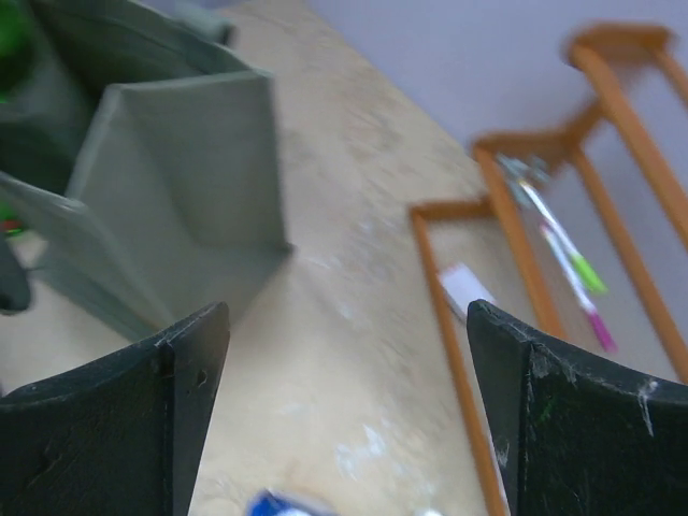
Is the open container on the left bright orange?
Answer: No, it is grey.
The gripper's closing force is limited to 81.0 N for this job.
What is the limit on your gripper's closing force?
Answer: My gripper's closing force is limited to 81.0 N.
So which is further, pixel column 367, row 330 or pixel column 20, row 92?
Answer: Pixel column 367, row 330.
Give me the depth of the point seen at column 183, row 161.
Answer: About 33.9 centimetres.
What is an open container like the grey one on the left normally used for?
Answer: It is normally used for storing or holding things.
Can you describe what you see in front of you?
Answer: My two dark gripper fingers are at the bottom of the view, above a pale, blurry surface. A grey open container stands on the left, and a brown wooden frame is on the right with slim pen-like items and a small whitish block by it. Part of a blue and white object shows at the bottom edge.
